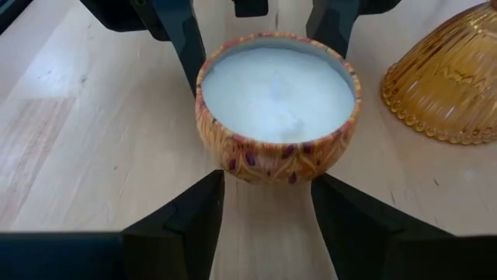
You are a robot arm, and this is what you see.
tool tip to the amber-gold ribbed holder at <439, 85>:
10.6 centimeters
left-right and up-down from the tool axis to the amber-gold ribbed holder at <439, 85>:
right 9.1 centimeters / up 3.6 centimeters
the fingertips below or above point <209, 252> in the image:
above
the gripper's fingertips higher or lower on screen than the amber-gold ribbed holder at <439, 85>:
lower
